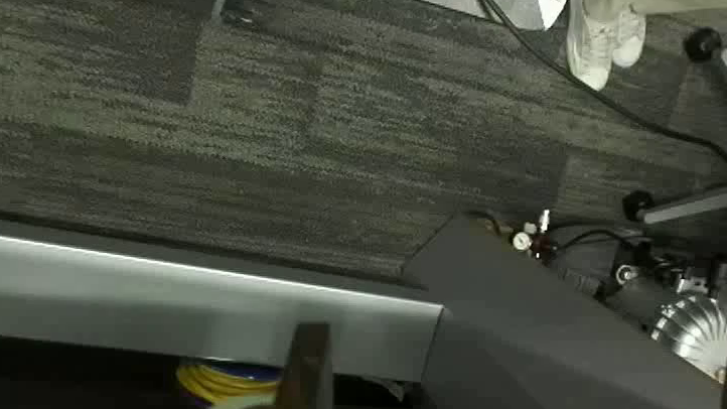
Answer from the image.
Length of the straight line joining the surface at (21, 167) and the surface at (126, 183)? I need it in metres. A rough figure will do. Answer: 0.18
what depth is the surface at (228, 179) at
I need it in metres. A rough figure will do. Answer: 1.49
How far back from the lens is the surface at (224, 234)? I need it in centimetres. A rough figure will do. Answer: 151
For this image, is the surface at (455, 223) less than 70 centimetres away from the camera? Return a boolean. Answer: false
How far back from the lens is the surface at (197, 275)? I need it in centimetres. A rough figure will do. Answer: 120
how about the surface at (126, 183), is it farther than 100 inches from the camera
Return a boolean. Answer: false
